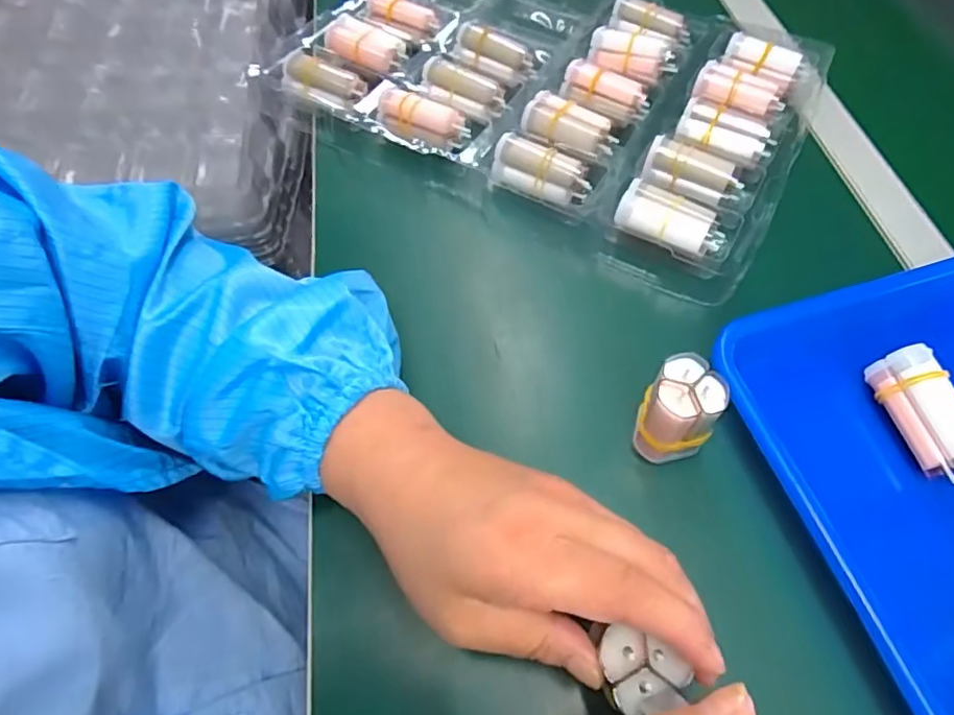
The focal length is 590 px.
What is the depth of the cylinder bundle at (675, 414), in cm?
30.4
